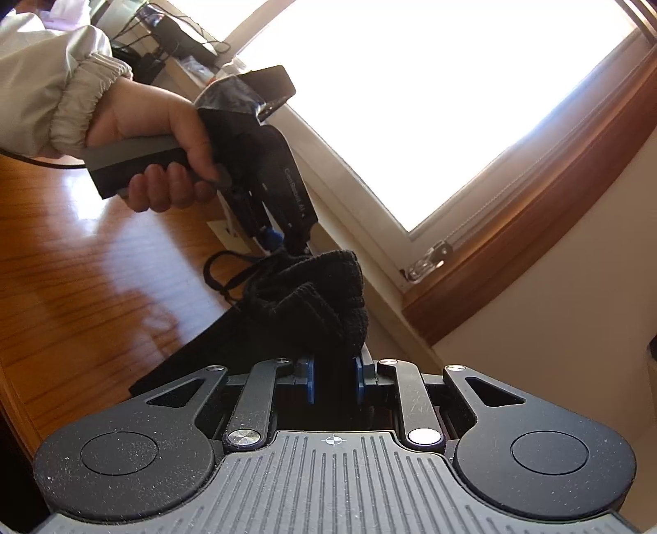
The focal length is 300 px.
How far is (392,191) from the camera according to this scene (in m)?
0.559

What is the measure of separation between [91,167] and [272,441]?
0.220 meters

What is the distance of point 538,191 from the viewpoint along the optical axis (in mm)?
382

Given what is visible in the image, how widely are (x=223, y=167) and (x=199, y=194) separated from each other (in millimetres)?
27

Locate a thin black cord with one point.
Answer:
[230, 275]

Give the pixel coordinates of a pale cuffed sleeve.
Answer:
(53, 82)

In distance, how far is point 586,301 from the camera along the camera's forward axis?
399mm

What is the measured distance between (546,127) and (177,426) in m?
0.710

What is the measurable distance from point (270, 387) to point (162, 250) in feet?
0.985

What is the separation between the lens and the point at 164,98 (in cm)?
16.6

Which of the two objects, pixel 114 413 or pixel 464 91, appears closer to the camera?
pixel 114 413

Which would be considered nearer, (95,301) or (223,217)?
(95,301)

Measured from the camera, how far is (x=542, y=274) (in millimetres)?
414

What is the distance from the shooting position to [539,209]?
1.251ft

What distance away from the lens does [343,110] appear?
0.543m

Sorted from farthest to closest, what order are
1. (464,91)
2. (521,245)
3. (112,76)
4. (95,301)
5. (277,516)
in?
(464,91), (521,245), (95,301), (112,76), (277,516)

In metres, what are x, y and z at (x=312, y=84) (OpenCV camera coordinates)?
(-0.031, -0.440, 0.540)

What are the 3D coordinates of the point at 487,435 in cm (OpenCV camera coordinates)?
(3.6, 3.2, 5.7)

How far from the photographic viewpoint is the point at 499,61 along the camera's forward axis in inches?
17.46
